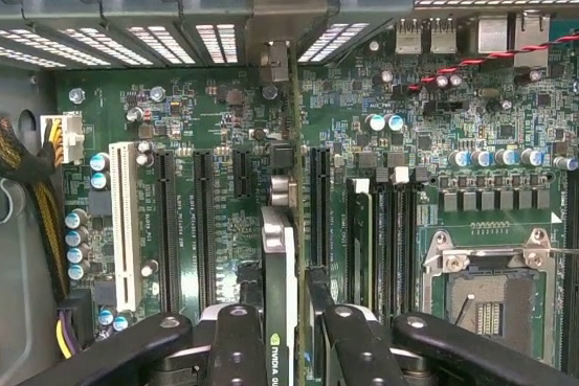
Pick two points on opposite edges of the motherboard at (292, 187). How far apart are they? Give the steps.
Actual span ≈ 27.7 cm
Edges: (63, 173), (568, 204)
Span in pixels = √((568 − 63)² + (204 − 173)²) = 506 px
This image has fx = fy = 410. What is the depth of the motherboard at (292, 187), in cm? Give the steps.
Depth = focal length × actual span ÷ span in pixels = 410 × 27.7 ÷ 506 = 22.4 cm
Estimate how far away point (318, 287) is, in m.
0.129
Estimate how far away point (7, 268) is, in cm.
17.9
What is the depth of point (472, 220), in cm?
22.6
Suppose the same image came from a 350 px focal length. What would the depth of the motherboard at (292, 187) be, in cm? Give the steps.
Depth = focal length × actual span ÷ span in pixels = 350 × 27.7 ÷ 506 = 19.2 cm
